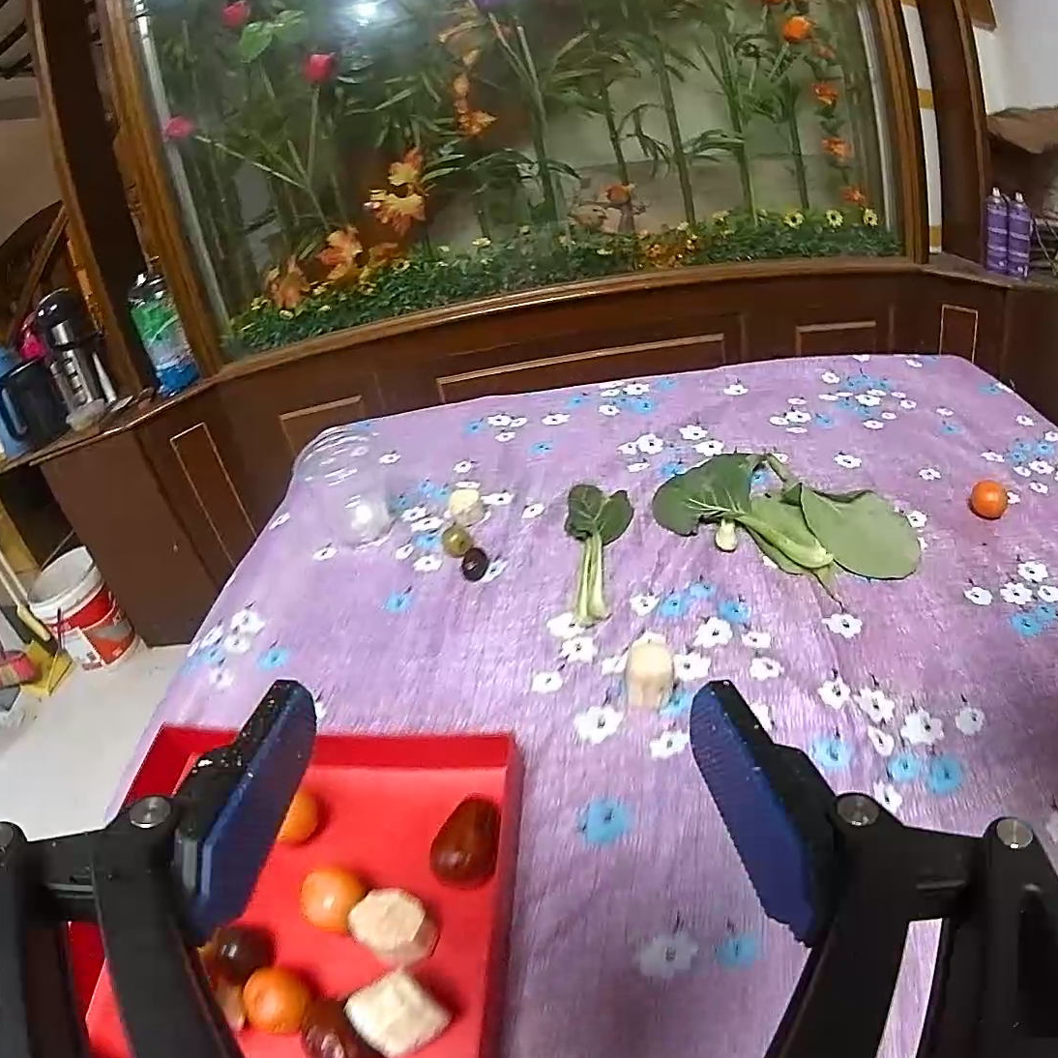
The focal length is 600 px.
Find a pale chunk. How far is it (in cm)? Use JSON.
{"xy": [649, 672], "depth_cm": 30.4}
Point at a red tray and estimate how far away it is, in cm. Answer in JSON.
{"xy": [410, 747], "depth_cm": 30.0}
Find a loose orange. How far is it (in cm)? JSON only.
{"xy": [987, 498], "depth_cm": 35.9}
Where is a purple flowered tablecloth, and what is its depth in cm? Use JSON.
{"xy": [943, 797], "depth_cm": 21.7}
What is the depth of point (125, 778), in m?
0.33
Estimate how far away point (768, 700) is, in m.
0.30
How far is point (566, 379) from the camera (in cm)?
132.7
